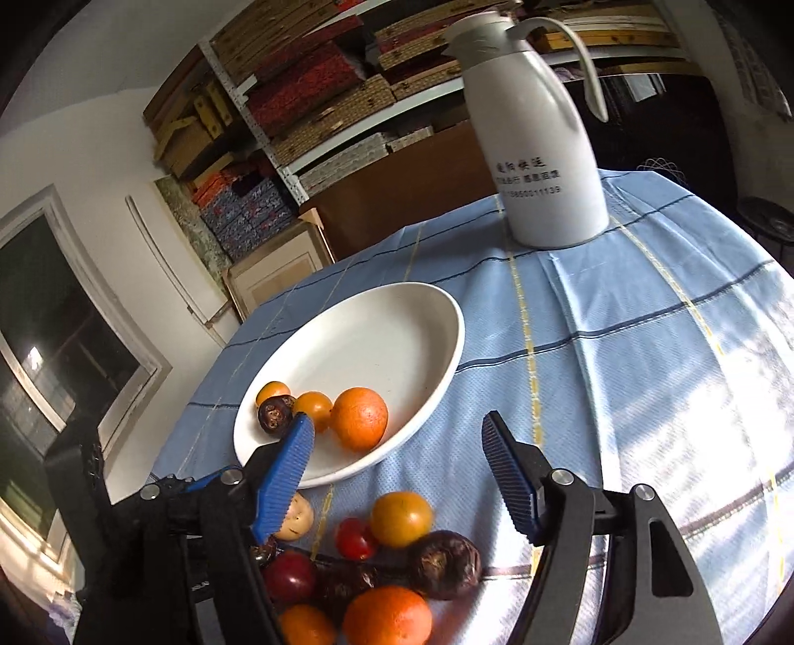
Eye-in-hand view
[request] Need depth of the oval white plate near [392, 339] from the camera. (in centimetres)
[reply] It's roughly 32.4cm from the lens.
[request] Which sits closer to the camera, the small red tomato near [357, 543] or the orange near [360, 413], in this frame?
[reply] the small red tomato
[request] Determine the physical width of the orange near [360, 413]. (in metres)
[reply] 0.039m or so.
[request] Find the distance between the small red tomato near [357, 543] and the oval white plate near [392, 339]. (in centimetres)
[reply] roughly 21.2cm
